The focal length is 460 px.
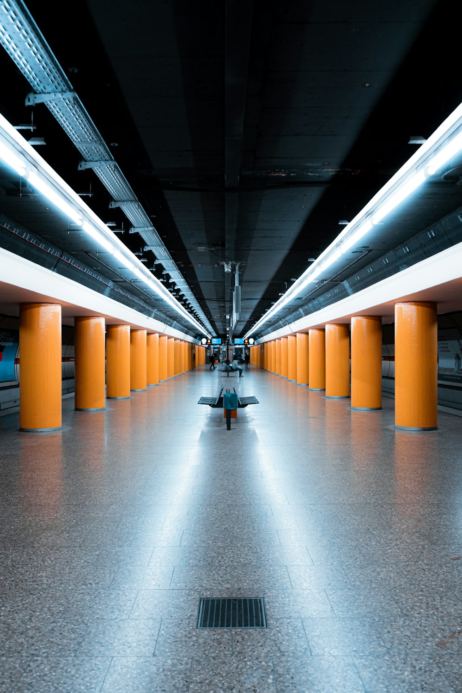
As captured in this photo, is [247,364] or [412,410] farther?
[247,364]

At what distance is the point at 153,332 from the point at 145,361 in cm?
374

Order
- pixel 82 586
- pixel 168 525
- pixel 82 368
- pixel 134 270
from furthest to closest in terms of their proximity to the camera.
pixel 82 368, pixel 134 270, pixel 168 525, pixel 82 586

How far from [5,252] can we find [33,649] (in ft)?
19.6

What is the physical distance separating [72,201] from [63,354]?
14083mm

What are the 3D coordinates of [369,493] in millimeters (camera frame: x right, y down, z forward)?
(1519, 1610, 4988)

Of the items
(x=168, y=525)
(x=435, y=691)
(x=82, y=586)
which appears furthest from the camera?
(x=168, y=525)

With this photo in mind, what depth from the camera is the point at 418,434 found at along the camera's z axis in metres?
8.85

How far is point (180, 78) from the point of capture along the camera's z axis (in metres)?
4.31

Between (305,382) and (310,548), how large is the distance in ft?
63.4

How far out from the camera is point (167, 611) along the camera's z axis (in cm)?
266

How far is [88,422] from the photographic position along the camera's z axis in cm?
1062

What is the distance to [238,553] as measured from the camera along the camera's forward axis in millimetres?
3441

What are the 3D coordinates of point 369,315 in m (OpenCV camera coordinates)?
(3.90, -0.88, 12.84)

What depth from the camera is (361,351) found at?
12.9 meters

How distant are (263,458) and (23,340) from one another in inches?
223

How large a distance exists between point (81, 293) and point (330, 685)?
9652 mm

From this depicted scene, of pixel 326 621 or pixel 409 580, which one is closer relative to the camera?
pixel 326 621

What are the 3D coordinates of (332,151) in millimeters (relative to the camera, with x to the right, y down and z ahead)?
(1315, -2532, 5914)

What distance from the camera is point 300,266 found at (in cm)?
1417

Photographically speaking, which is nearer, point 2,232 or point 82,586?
point 82,586

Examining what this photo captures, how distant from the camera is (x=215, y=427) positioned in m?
9.66

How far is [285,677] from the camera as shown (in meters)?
2.11
